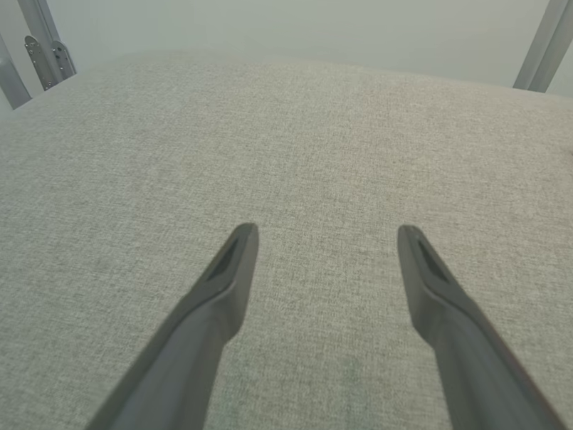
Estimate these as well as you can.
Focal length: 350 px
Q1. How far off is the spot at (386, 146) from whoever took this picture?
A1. I'd say 9.7 in.

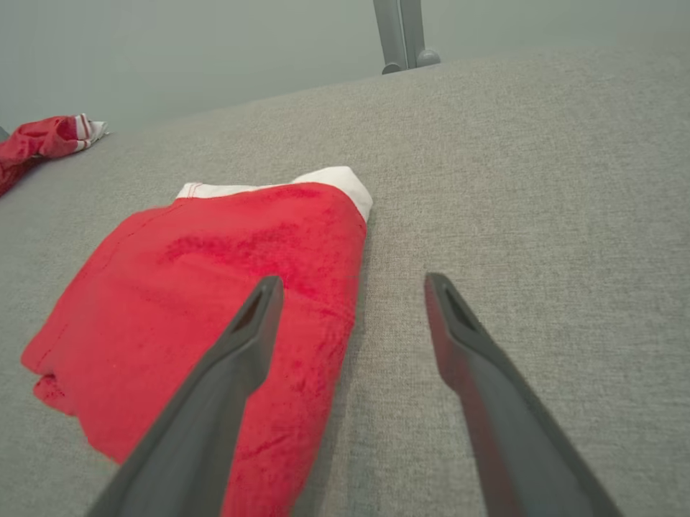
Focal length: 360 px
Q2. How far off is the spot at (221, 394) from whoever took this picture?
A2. I'd say 2.8 in.

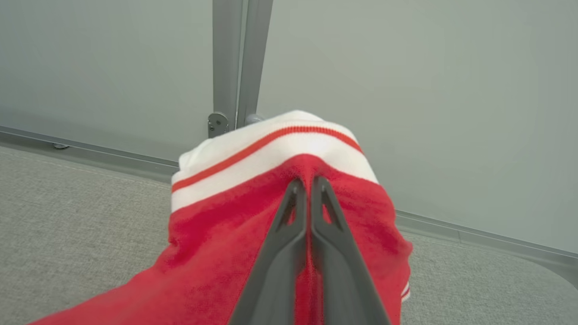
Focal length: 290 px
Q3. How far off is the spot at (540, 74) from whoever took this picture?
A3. I'd say 15.8 in.

